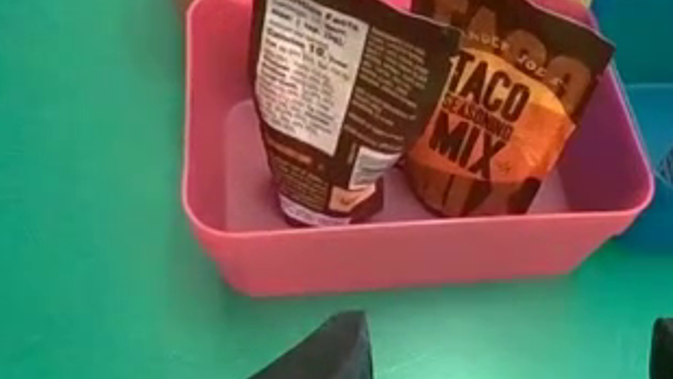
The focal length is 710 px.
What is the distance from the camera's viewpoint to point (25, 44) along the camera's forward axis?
0.389 metres

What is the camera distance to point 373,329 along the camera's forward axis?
30.7 centimetres

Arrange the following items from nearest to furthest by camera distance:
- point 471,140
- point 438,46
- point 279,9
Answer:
point 438,46, point 279,9, point 471,140

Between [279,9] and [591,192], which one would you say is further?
[591,192]

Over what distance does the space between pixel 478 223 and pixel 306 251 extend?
0.215ft

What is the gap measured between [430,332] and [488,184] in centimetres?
7.0

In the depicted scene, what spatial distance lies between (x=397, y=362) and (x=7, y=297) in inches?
6.38

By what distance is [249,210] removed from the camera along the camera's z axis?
33.5cm

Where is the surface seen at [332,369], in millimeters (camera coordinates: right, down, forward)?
(0, 21, 85)

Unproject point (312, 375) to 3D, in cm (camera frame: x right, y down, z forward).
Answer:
(-0.3, 2.2, 8.3)

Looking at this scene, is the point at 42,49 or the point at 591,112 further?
the point at 42,49

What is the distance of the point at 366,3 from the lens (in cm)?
25.1

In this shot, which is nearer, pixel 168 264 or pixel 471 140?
pixel 471 140

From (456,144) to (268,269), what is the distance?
0.094m

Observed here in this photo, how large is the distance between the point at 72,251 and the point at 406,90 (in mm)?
163

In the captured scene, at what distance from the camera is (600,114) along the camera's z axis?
313 millimetres

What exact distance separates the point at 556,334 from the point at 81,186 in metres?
0.226

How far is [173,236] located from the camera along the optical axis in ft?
1.082

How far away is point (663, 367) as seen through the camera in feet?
0.306

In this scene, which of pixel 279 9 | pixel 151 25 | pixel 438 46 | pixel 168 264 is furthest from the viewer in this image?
pixel 151 25

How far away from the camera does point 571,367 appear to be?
298mm

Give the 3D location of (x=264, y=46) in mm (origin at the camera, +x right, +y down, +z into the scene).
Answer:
(-26, -54, 282)

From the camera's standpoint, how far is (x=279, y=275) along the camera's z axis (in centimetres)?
28.9
